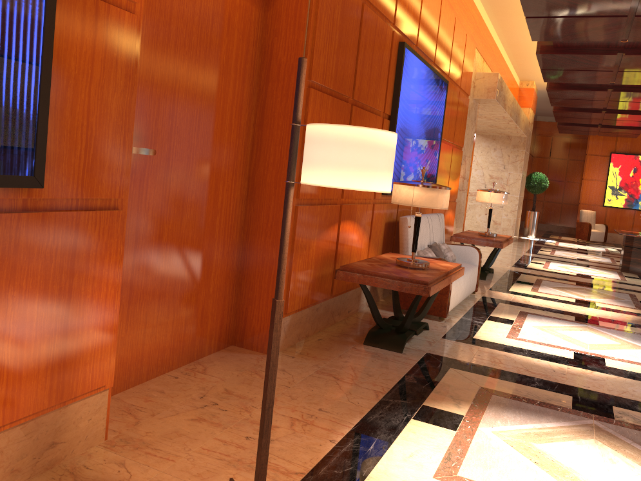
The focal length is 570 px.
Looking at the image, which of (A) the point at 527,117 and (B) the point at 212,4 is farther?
(A) the point at 527,117

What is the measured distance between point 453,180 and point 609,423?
5440 millimetres

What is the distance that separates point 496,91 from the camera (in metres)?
9.09

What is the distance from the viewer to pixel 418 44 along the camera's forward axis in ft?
19.3

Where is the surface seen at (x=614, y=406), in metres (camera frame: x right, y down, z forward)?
(1.88, 1.06, 3.69)

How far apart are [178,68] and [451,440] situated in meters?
2.45

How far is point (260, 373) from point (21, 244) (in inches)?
76.1

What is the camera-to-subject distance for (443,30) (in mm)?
6749

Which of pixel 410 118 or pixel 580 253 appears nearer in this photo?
pixel 410 118

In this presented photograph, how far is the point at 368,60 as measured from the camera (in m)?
4.68

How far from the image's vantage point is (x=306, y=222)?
405 cm

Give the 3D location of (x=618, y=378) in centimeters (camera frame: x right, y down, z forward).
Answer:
(221, 102, 428)

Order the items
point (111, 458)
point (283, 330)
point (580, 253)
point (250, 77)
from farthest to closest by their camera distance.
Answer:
point (580, 253)
point (283, 330)
point (250, 77)
point (111, 458)

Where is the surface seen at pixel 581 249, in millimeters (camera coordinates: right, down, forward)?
(6715, 237, 14728)

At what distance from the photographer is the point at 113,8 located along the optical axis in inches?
85.4

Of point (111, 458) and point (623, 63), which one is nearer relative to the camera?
point (111, 458)

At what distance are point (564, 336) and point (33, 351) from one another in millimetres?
4693

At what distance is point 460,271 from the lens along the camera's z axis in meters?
4.93

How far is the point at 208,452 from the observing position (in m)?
2.58

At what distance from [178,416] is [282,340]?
127 cm

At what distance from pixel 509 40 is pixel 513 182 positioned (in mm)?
4859

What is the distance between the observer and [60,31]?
1.97 m

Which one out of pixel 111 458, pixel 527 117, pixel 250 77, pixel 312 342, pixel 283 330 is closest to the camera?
pixel 111 458
